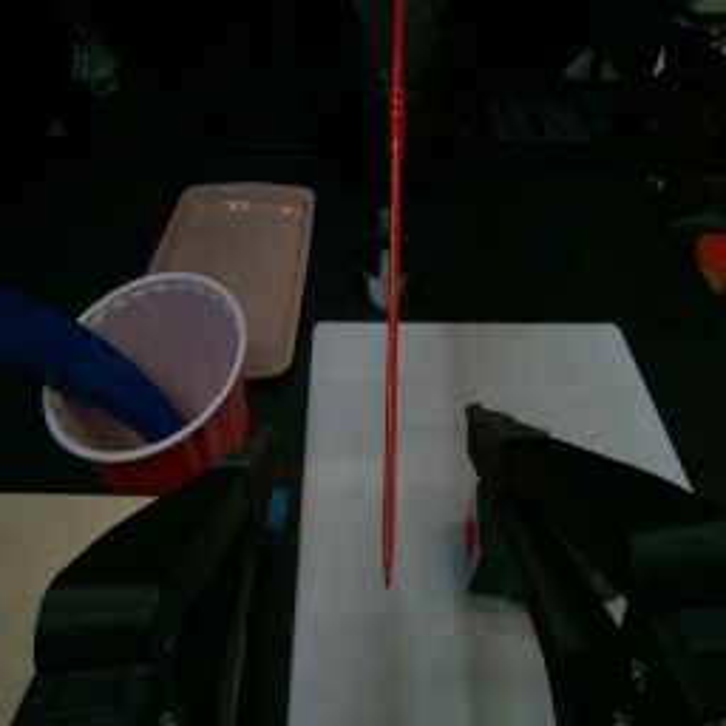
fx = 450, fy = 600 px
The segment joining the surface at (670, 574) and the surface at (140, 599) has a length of 8.5 cm.
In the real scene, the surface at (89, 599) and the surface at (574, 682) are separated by 9.9 cm, point to point.
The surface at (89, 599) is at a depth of 6.9 cm.
